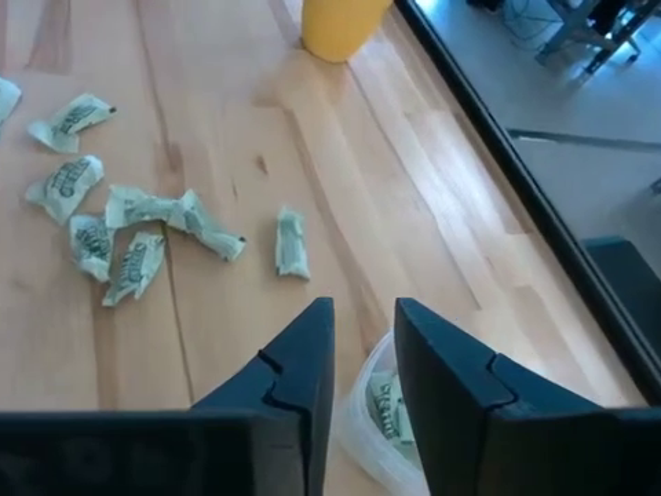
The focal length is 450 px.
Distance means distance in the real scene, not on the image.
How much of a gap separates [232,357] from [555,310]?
0.941 ft

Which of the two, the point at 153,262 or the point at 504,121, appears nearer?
the point at 153,262

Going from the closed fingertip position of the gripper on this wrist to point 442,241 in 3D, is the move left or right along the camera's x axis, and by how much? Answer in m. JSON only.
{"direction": "right", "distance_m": 0.086}

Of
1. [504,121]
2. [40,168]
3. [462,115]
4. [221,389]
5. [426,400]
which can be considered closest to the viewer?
[221,389]

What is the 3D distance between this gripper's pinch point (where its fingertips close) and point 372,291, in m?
0.222

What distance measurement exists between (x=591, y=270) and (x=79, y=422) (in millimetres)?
468

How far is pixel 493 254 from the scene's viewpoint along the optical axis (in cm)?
40.5

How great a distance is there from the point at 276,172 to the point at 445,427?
0.304 m

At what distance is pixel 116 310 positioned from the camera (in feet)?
0.828

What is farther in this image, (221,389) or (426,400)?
(426,400)

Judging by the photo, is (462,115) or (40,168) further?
(462,115)

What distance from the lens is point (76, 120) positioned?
0.305 metres

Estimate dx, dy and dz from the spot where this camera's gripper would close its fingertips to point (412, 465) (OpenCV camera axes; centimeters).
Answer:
(3.3, 9.7, 12.8)

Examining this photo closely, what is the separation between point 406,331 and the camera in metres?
0.096

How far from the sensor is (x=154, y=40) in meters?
0.393

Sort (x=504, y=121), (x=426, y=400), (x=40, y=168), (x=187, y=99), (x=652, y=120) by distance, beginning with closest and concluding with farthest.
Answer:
(x=426, y=400)
(x=40, y=168)
(x=187, y=99)
(x=504, y=121)
(x=652, y=120)

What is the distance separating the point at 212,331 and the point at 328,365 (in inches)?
8.09

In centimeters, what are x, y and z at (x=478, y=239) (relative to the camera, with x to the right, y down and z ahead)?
(13.5, -0.8, 40.8)

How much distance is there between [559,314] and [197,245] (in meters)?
0.311

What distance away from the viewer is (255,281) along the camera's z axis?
0.975 feet

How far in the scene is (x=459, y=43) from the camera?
9.192 feet

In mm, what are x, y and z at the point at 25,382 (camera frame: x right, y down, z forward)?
(-148, 65, 217)

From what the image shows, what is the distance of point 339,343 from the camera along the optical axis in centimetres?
29.5

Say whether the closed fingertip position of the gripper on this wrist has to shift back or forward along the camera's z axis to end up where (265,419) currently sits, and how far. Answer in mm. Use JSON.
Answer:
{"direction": "back", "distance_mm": 74}

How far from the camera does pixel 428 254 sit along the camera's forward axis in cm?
37.4

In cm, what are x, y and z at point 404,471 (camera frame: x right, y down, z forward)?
(3.8, 11.6, 23.3)

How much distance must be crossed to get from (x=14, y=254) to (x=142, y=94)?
165mm
